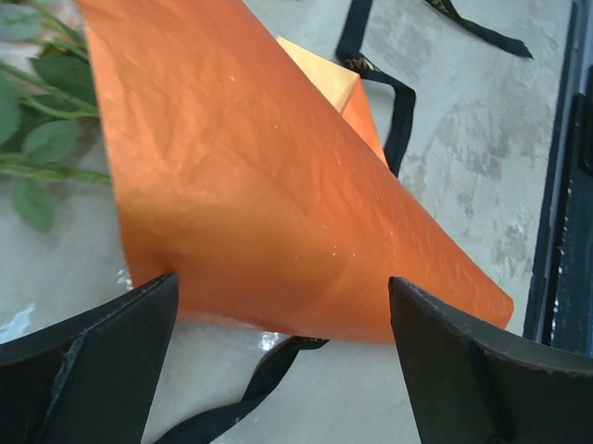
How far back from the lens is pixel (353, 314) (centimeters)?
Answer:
20.9
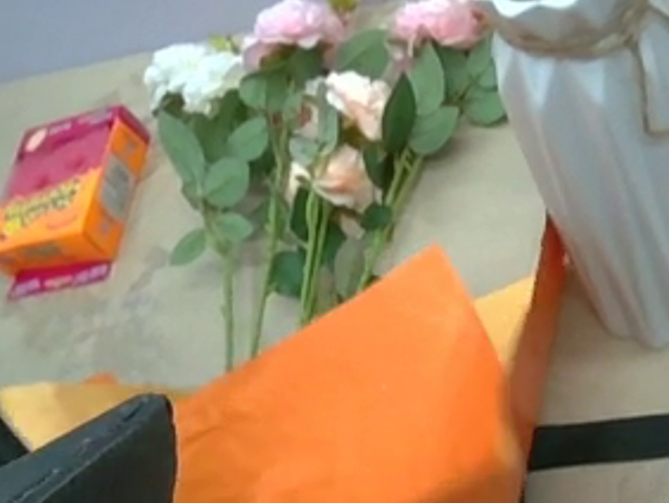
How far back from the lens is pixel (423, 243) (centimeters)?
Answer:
60.9
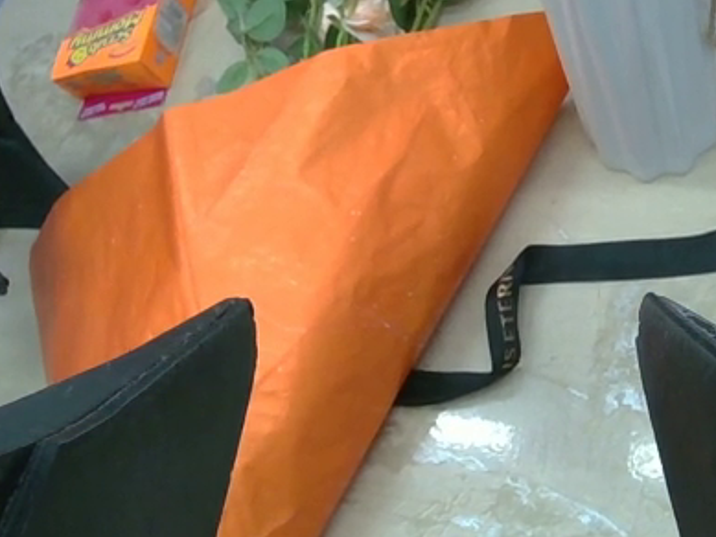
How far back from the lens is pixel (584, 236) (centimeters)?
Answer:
42.6
